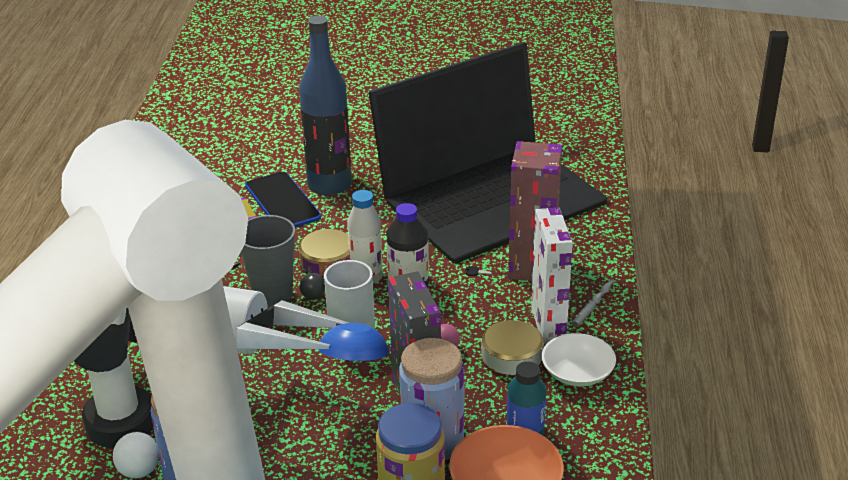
Weighing the ball at pixel [136, 455] against the bottle at pixel [365, 233] for camera distance, the nearer is the ball.
The picture puts point [203, 177] at a depth of 0.97 meters.
As far as I can tell, point [412, 62] is 2.46 meters from the camera.
The distance from the camera to the box at pixel [551, 273] is 1.69 meters.
The depth of point [33, 409] is 1.67 meters.
The camera sees point [606, 137] at a depth of 2.22 meters.
